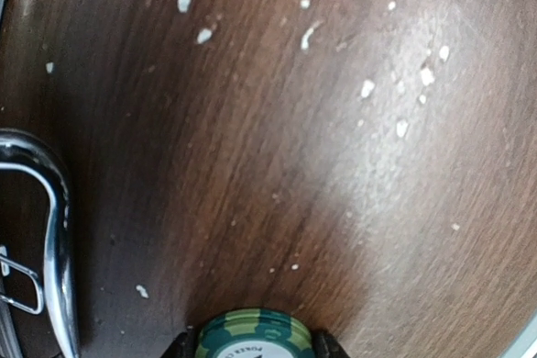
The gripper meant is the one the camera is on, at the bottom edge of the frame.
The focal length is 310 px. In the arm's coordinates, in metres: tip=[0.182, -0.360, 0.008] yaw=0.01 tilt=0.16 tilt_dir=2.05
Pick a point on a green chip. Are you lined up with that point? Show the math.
Green chip: pixel (253, 354)
Spot straight below the gripper: (254, 349)
Gap right in the image ≈ 0.000 m
Gap up in the image ≈ 0.006 m
Image right, in the arm's axes = (cos(yaw), sin(yaw)) = (cos(0.01), sin(0.01)) = (1.000, 0.010)
Image up, in the arm's axes = (-sin(yaw), cos(yaw)) = (-0.010, 1.000)
Move = gap right * image right + gap up * image up = 0.000 * (1.000, 0.010) + 0.006 * (-0.010, 1.000) = (0.000, 0.006) m
New position = tip + move = (0.182, -0.360) + (0.000, 0.006) = (0.182, -0.354) m
Distance to move = sqrt(0.000^2 + 0.006^2) = 0.006 m
Lined up (within 0.02 m)? 0.006 < 0.02, so yes
